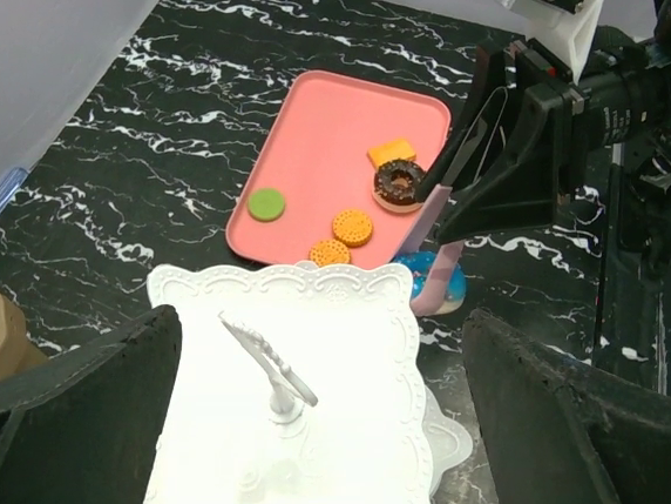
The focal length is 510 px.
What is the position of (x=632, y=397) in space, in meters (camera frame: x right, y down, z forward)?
(0.050, 0.024, 0.084)

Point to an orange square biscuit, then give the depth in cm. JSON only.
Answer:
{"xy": [391, 152], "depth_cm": 65.4}

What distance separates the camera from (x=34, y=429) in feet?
0.244

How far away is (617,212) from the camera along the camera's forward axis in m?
0.635

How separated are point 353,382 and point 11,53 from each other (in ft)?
1.919

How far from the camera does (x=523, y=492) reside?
0.103 m

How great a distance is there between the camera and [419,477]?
0.795ft

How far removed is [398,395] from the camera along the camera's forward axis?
26.2 cm

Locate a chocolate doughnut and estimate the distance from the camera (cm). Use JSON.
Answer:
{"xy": [399, 182], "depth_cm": 61.8}

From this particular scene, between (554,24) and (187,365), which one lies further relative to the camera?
(554,24)

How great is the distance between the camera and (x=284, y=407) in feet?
0.820

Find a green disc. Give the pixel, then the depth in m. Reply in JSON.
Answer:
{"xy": [266, 206], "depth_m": 0.610}

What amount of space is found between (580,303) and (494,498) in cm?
23.9

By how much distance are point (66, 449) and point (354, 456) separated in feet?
0.611

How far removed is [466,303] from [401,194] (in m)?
0.147

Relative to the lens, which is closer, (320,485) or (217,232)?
(320,485)

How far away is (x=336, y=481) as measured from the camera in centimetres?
24.2

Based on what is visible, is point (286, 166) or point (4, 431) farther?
point (286, 166)

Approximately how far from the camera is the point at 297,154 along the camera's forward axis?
0.654 m

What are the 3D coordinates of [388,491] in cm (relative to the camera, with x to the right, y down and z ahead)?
(2.6, 11.4, 24.1)
